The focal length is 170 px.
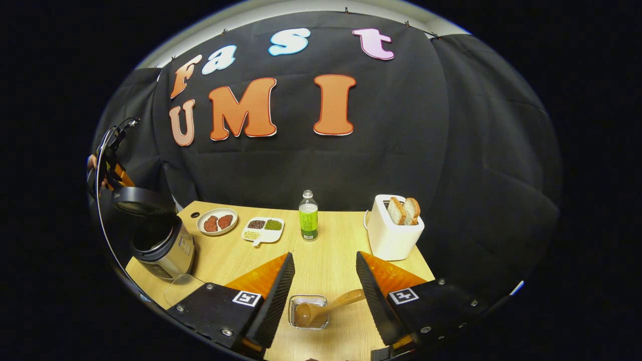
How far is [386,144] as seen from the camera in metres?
0.611

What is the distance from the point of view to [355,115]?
57.3cm

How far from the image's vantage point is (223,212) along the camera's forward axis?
0.648m

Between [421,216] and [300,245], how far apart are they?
65.9 centimetres

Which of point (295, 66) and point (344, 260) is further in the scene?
point (295, 66)

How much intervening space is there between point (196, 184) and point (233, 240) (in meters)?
0.530

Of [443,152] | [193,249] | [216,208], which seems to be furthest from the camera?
[216,208]

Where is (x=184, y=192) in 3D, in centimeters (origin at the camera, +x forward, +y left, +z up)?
(69.1, 80.6, -5.3)

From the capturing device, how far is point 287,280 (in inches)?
4.28

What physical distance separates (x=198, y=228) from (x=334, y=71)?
918mm

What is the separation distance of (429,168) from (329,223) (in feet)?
1.779

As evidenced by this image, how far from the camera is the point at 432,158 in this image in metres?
0.609

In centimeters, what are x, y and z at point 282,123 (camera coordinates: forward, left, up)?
(60.2, 15.9, 28.1)

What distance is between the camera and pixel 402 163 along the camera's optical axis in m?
0.636

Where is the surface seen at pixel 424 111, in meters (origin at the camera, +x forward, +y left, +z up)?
(0.535, -0.457, 0.369)

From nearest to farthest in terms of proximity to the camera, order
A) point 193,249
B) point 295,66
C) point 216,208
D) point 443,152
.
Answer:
1. point 193,249
2. point 295,66
3. point 443,152
4. point 216,208

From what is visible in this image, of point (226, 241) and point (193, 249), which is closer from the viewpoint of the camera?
point (193, 249)

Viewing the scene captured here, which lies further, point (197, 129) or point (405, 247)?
point (197, 129)

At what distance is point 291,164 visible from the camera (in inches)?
26.61

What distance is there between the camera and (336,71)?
1.633 ft

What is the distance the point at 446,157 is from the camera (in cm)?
58.8

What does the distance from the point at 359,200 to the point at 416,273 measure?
44.9 centimetres

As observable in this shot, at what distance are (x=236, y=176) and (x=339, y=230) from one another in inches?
21.79
